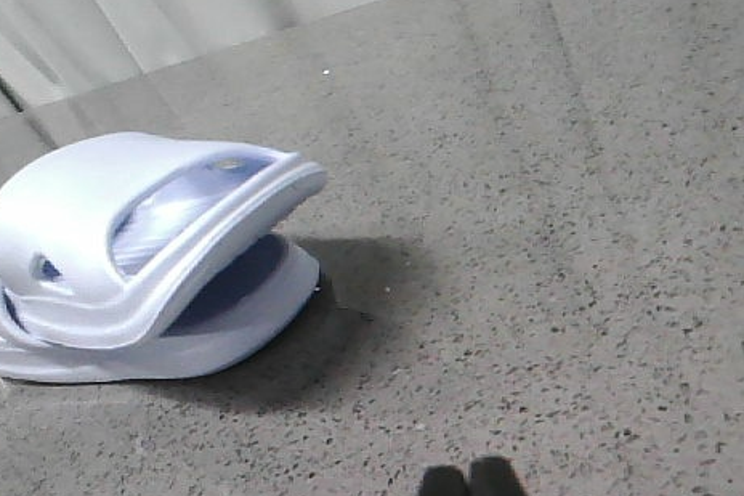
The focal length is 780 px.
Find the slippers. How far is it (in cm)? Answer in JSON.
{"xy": [143, 268], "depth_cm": 25.3}
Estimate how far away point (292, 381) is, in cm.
30.4
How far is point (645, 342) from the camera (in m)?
0.24
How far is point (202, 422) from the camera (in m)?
0.31
